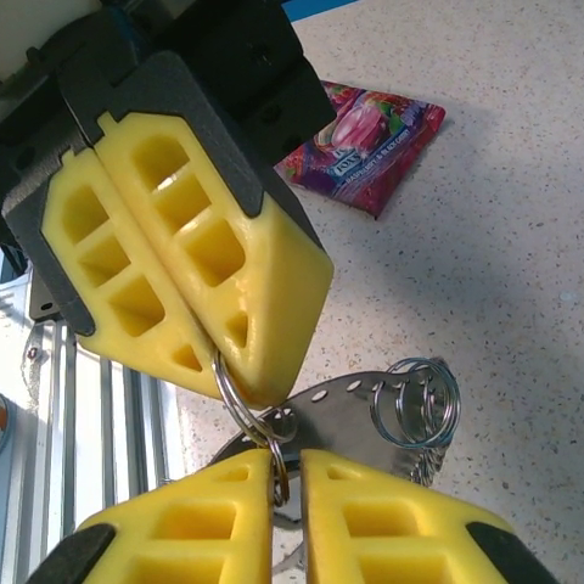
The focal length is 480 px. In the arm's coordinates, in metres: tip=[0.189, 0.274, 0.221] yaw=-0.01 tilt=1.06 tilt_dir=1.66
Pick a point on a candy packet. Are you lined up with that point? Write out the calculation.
Candy packet: at (355, 163)
Going straight down, the gripper lands at: (353, 564)
Error right in the picture ≈ 0.028 m
Error up in the picture ≈ 0.289 m
Picture right, in the arm's axes = (cos(yaw), sin(yaw)) = (cos(-0.01), sin(-0.01)) = (1.000, -0.010)
Picture up, in the arm's axes = (-sin(yaw), cos(yaw)) = (0.010, 1.000)
Move = error right × picture right + error up × picture up = 0.028 × (1.000, -0.010) + 0.289 × (0.010, 1.000) = (0.031, 0.289) m
New position = tip + move = (0.189, 0.274) + (0.031, 0.289) = (0.220, 0.563) m
Length of the move = √(0.031² + 0.289²) = 0.291 m
Lined up (within 0.02 m)? 0.291 ≥ 0.02, so no
